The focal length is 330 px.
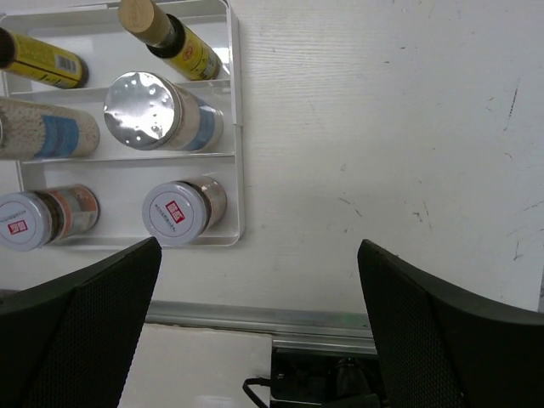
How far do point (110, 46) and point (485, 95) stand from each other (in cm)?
43.0

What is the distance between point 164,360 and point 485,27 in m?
0.553

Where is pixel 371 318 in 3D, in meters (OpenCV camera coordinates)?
(0.038, 0.042, 0.128)

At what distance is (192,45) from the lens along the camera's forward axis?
0.300m

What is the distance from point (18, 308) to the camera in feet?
0.238

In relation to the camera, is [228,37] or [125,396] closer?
[228,37]

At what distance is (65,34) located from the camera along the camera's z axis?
39.2cm

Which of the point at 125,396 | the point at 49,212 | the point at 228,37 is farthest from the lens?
the point at 125,396

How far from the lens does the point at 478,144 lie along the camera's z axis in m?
0.366

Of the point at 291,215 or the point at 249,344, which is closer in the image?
the point at 291,215

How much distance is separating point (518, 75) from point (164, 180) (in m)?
0.414

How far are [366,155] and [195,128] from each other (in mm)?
197

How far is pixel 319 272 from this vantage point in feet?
1.343

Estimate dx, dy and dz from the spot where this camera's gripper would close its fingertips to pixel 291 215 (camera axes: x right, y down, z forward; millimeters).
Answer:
(29, -9, 253)

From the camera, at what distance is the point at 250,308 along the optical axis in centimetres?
42.9

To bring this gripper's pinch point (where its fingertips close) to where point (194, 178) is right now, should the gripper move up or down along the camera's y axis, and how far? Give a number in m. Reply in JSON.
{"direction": "up", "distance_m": 0.050}

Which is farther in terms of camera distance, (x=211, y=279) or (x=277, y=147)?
(x=211, y=279)

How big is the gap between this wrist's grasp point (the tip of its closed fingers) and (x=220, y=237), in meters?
0.271

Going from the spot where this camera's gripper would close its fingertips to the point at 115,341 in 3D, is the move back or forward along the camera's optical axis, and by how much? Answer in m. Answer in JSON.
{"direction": "back", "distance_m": 0.041}

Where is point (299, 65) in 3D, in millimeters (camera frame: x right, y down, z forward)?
(31, -162, 376)

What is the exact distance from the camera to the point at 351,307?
1.349 ft

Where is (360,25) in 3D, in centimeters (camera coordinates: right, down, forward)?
(9.7, -20.1, 36.2)

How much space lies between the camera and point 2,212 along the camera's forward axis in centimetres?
33.4

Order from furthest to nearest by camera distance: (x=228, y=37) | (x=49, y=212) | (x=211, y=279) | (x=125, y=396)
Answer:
(x=125, y=396) → (x=211, y=279) → (x=228, y=37) → (x=49, y=212)

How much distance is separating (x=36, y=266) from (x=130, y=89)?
1.134ft

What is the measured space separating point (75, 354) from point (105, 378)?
0.83 inches

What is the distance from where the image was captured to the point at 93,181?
16.54 inches
